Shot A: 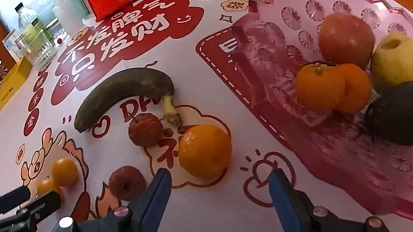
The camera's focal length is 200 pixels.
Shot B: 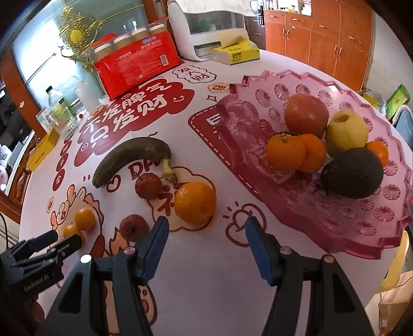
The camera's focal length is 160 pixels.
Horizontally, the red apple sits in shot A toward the right.
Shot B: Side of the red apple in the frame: right.
